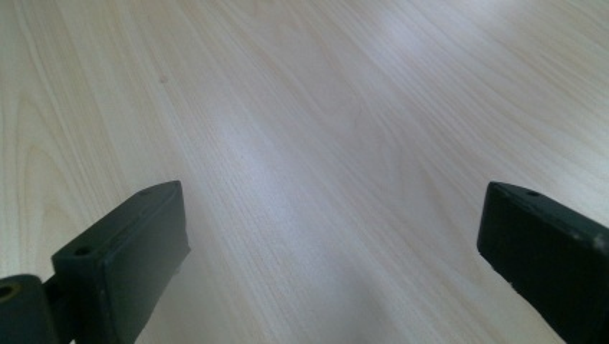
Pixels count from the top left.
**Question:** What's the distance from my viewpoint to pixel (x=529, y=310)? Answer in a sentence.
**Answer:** Pixel (x=529, y=310) has a depth from the camera of 6.0 inches.

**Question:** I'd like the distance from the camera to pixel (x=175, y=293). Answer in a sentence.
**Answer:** The scene depth at pixel (x=175, y=293) is 5.7 inches.

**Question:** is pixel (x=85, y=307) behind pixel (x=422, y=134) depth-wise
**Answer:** no

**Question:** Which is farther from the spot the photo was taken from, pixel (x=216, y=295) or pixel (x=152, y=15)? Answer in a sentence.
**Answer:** Between pixel (x=216, y=295) and pixel (x=152, y=15), the greater distance from the camera belongs to pixel (x=152, y=15).

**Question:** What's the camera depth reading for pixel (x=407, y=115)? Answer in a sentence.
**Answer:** Along the camera's viewing axis, pixel (x=407, y=115) is 8.2 inches out.

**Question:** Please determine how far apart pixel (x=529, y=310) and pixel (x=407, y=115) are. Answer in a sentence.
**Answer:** The direct distance between pixel (x=529, y=310) and pixel (x=407, y=115) works out to 5.0 inches.

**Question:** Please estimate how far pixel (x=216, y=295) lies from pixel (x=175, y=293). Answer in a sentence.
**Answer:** The distance from pixel (x=216, y=295) to pixel (x=175, y=293) is 0.7 inches.

